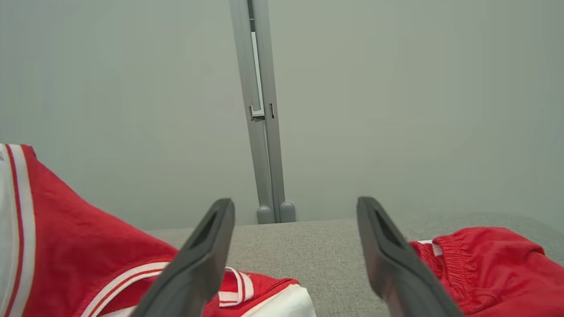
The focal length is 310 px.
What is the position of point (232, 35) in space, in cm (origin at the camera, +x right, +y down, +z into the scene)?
(-9.4, -23.5, 61.5)

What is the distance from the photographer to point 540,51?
558 millimetres

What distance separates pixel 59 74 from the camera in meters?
0.627

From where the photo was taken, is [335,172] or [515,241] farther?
[335,172]

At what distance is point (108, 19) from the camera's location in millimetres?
599

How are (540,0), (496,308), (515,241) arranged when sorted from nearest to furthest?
(496,308) < (515,241) < (540,0)

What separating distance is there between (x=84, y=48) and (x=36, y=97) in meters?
0.152

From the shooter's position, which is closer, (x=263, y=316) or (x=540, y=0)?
(x=263, y=316)

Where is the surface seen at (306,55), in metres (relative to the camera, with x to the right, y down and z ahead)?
(0.048, -0.198, 0.619)

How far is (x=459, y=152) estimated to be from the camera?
0.646 m

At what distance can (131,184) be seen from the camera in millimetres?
708

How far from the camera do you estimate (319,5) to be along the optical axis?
1.929ft

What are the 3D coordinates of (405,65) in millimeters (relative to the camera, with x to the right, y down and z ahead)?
(235, -176, 601)

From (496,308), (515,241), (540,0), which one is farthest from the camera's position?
(540,0)

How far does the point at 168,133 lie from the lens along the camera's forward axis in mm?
672

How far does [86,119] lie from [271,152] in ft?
1.294

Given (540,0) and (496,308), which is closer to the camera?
(496,308)

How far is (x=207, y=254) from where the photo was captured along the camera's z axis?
8.3 cm

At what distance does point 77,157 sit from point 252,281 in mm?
599

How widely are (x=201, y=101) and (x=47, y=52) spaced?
308mm

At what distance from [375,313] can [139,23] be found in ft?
2.051

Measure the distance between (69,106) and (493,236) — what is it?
762mm

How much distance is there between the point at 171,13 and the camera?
0.599m
